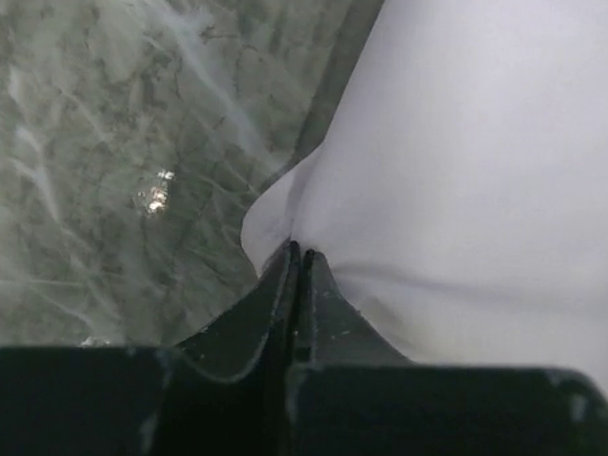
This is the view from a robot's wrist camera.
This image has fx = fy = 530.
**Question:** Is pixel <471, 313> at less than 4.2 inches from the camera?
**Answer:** no

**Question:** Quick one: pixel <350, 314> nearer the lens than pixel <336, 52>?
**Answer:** yes

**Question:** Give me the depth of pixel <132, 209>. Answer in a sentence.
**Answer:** Relative to the camera, pixel <132, 209> sits at a depth of 5.9 inches.

